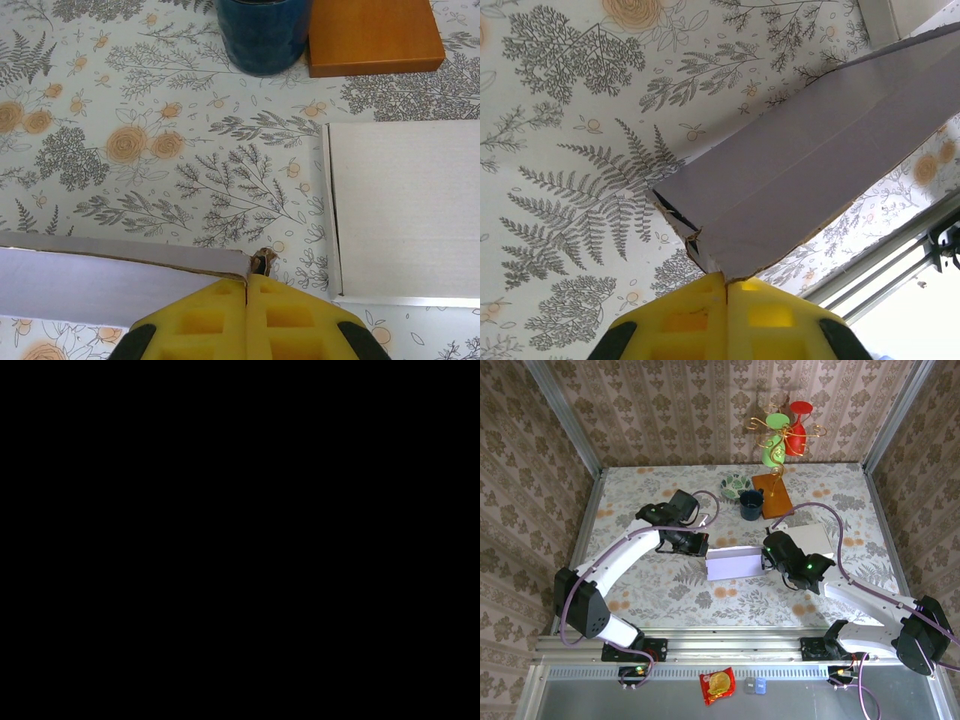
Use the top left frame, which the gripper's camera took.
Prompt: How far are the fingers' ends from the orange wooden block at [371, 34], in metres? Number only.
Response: 0.284

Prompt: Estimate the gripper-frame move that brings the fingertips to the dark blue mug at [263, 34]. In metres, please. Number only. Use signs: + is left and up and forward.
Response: [-0.017, 0.079, 0.198]

